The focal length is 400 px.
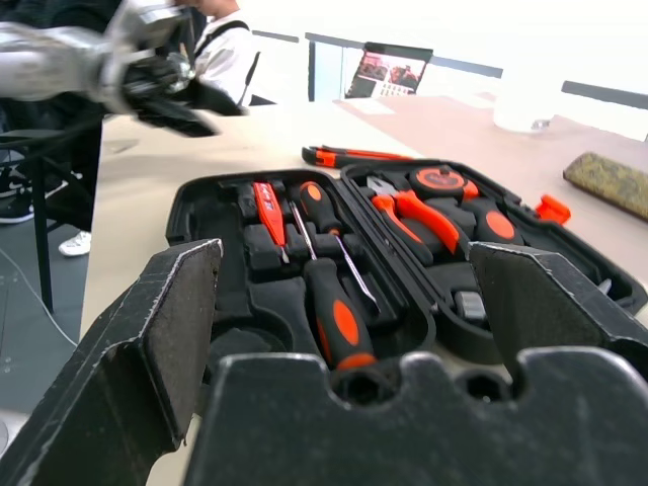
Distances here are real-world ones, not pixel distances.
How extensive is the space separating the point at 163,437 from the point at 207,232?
0.880ft

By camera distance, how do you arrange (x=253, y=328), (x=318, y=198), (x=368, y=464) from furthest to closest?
1. (x=318, y=198)
2. (x=253, y=328)
3. (x=368, y=464)

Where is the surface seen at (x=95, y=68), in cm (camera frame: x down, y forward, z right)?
(-16.1, 37.6, -21.4)

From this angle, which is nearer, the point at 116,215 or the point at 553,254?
the point at 553,254

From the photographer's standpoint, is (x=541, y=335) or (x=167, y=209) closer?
(x=541, y=335)

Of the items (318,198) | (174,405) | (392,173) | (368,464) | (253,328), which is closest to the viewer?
(368,464)

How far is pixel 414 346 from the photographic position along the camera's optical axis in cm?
21.6

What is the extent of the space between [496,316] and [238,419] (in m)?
0.07

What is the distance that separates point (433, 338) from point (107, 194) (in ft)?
1.10

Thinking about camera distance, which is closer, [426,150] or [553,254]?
[553,254]

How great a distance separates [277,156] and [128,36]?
0.668ft

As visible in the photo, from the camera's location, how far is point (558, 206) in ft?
1.11

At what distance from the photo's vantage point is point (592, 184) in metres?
0.43

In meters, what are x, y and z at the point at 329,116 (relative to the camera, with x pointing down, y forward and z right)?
(-0.203, 0.671, 0.014)

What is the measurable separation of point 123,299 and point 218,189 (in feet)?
1.02

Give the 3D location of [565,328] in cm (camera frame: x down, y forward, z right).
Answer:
(1.5, 6.5, 4.0)

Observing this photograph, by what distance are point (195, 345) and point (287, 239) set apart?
21.8 cm

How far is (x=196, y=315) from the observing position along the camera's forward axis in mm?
81

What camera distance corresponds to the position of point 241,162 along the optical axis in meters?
0.48

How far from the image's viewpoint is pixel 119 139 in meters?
0.54

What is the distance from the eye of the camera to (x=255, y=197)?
13.69 inches

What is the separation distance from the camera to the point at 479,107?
2.529 feet

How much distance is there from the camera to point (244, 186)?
0.37 meters
